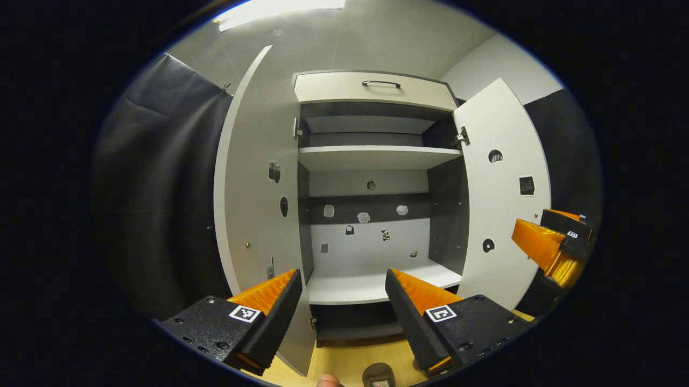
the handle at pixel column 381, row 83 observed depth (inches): 16.8
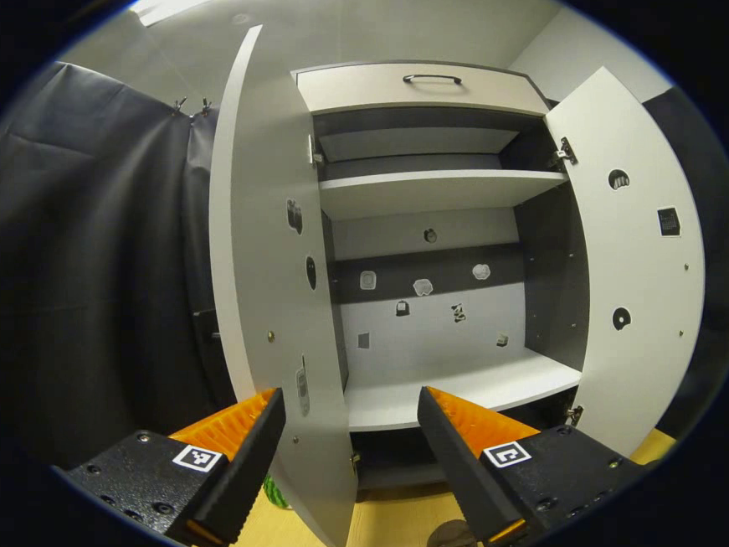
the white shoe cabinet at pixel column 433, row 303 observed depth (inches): 24.2
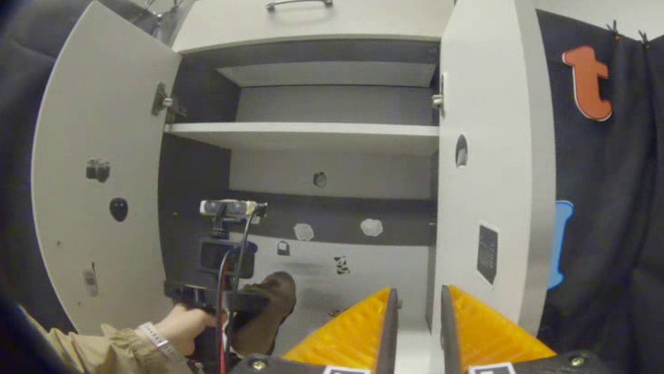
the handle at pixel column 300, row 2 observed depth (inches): 16.3
